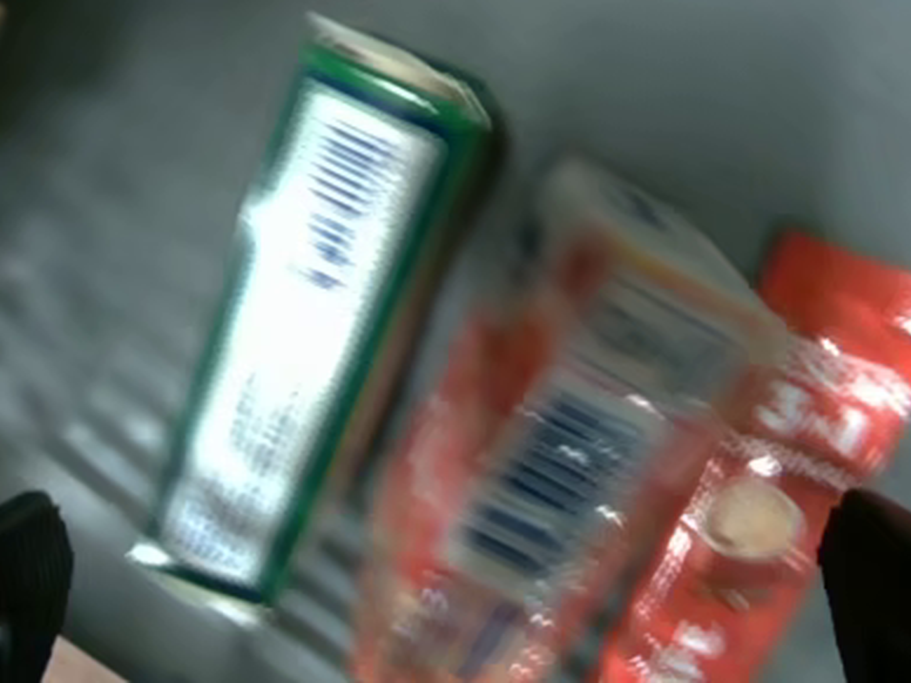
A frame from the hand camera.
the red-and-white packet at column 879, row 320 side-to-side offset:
Right by 3 in.
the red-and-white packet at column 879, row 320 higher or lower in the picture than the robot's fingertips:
Higher.
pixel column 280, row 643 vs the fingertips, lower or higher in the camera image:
Lower.
